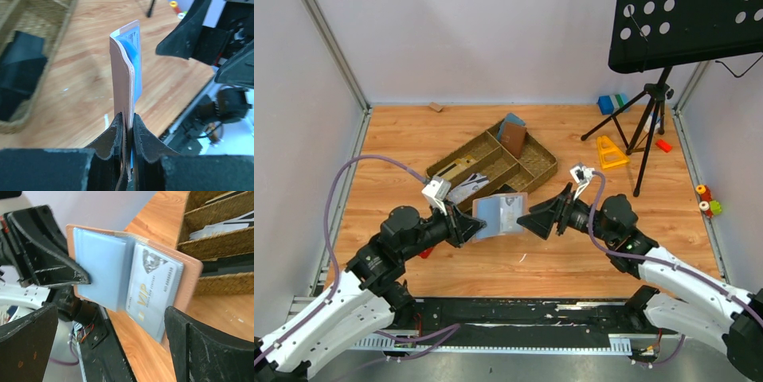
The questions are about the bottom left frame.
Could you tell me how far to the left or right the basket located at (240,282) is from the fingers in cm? Right by 18.7 cm
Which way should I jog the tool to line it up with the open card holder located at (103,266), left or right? Left
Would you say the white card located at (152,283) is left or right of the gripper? Right
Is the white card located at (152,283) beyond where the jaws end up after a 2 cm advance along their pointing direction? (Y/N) Y
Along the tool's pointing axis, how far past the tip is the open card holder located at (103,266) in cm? Roughly 6.9 cm
